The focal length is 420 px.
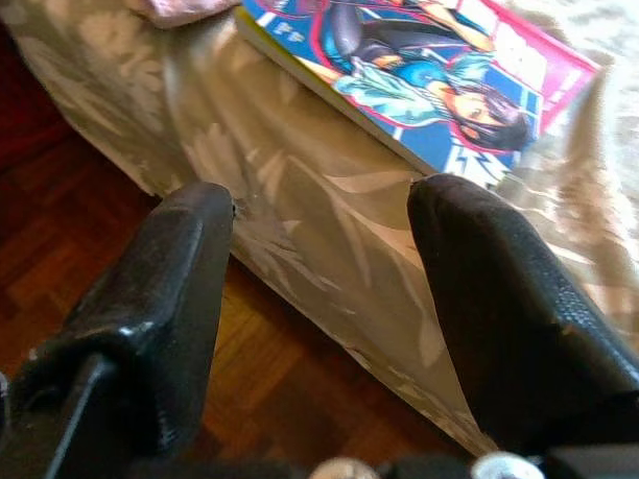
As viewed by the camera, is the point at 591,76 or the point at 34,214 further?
the point at 34,214

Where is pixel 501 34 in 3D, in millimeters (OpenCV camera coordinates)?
(125, -140, 284)

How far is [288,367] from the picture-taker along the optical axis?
1.986 feet

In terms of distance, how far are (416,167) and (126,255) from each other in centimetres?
21.4

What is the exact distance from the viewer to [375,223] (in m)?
0.263

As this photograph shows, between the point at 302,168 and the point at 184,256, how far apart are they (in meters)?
0.218

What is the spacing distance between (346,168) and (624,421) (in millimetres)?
221

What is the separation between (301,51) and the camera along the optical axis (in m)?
0.263

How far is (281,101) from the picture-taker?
0.912 feet

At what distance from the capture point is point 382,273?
10.84 inches

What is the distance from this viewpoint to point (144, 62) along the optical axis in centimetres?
31.2

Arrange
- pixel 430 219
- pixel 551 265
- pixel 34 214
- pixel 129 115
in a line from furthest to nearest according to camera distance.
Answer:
pixel 34 214, pixel 129 115, pixel 430 219, pixel 551 265

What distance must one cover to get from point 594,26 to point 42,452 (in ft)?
1.277

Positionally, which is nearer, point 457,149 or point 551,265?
point 551,265

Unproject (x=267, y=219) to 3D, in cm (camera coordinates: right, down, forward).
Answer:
(-3.9, -1.5, 31.7)

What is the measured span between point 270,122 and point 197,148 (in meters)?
0.070

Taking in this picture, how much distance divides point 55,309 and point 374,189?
644mm

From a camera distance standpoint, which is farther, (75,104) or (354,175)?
(75,104)

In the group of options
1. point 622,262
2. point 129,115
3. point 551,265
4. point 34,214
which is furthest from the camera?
point 34,214

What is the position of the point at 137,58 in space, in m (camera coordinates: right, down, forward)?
(-0.138, -0.137, 0.315)

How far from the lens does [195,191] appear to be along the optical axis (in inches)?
3.29

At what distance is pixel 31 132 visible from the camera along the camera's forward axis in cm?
76.7

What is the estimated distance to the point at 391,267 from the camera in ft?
0.880
